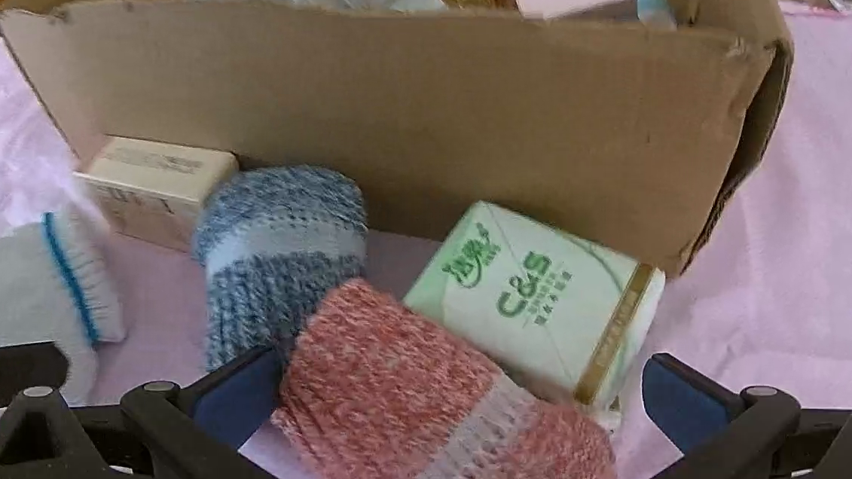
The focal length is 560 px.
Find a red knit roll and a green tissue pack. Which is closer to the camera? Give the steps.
Red knit roll: pixel (422, 410), depth ~ 12.2 cm
Green tissue pack: pixel (535, 293), depth ~ 15.3 cm
Compare the depths: 12.2 < 15.3
Closer: red knit roll
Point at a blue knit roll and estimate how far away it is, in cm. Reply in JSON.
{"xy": [279, 251], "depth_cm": 16.4}
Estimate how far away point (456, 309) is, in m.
0.15
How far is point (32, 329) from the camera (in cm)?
15.6
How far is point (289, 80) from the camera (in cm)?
15.6
